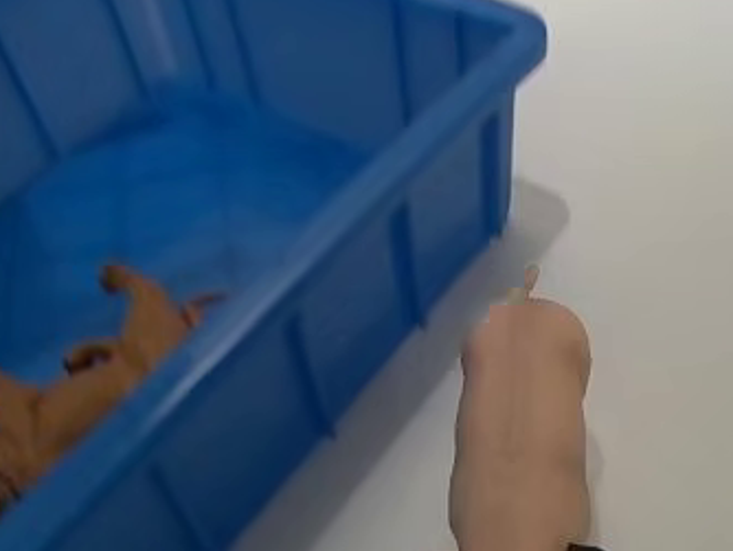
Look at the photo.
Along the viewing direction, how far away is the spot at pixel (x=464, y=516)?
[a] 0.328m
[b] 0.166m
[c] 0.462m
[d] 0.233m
[b]
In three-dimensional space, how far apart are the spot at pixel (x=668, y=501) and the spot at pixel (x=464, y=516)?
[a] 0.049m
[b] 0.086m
[b]
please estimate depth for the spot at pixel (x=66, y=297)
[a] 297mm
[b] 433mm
[a]
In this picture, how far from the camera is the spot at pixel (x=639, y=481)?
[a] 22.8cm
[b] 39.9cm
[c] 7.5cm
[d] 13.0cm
[a]
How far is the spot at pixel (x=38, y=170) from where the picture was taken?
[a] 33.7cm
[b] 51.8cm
[a]
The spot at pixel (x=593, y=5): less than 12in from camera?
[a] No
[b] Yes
[a]
